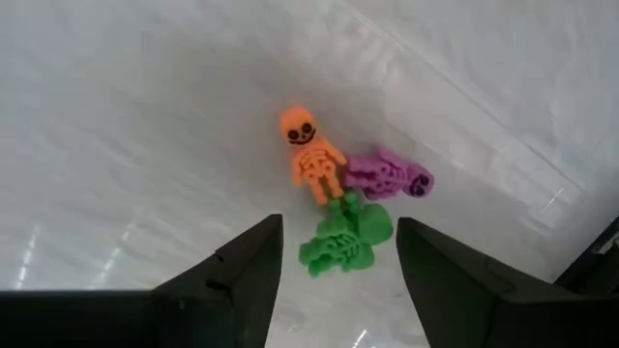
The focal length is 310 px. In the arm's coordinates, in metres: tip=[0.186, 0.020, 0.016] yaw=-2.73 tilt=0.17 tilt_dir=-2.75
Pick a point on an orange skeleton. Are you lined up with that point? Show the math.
Orange skeleton: pixel (311, 152)
Going straight down, the gripper lands at: (340, 228)
Error right in the image ~ -0.010 m
Error up in the image ~ 0.027 m
Image right, in the arm's axes = (cos(yaw), sin(yaw)) = (cos(-2.73), sin(-2.73)) = (-0.916, -0.400)
Image up, in the arm's axes = (-sin(yaw), cos(yaw)) = (0.400, -0.916)
Move = error right * image right + error up * image up = -0.010 * (-0.916, -0.400) + 0.027 * (0.400, -0.916) = (0.020, -0.021) m
Target = tip + move = (0.186, 0.020) + (0.020, -0.021) = (0.206, -0.001) m
Length of the move = sqrt(0.020**2 + (-0.021)**2) = 0.029 m
Lined up (within 0.02 m)? 0.029 >= 0.02, so no
